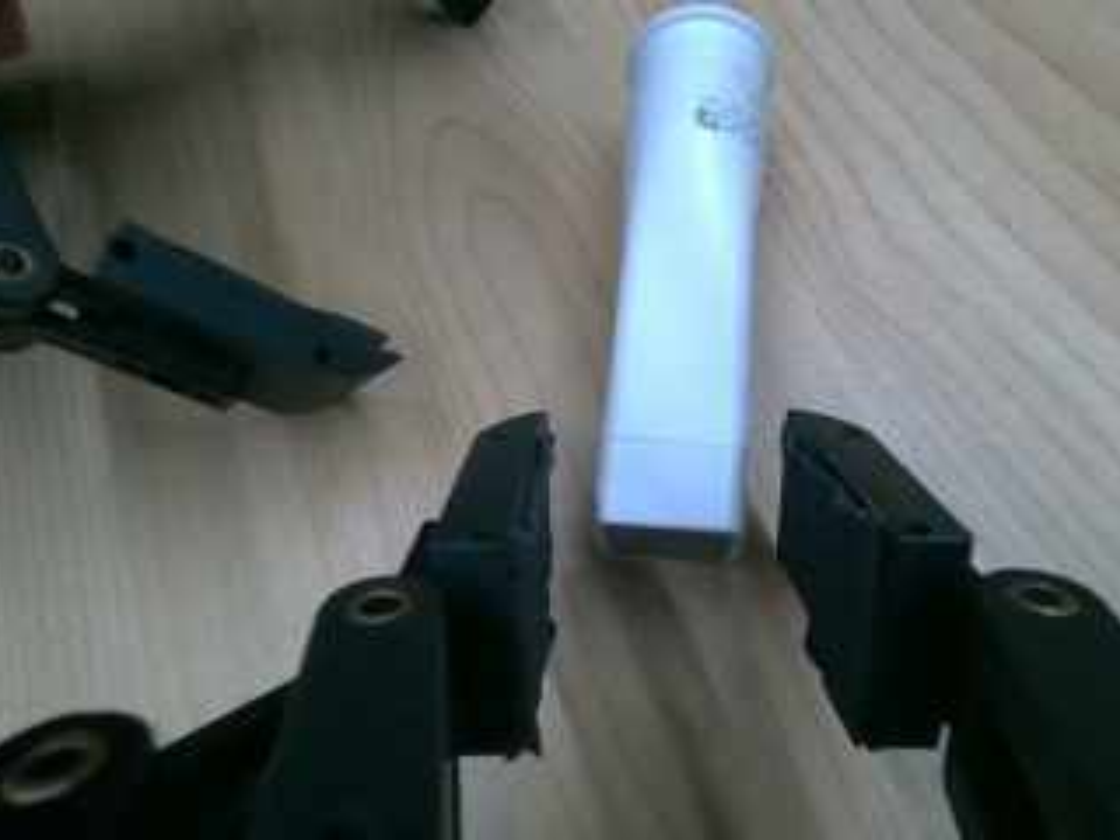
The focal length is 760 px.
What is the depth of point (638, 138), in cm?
12.0
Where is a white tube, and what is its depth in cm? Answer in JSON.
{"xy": [670, 488], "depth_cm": 9.4}
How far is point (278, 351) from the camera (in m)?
0.099
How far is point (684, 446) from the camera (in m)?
0.096
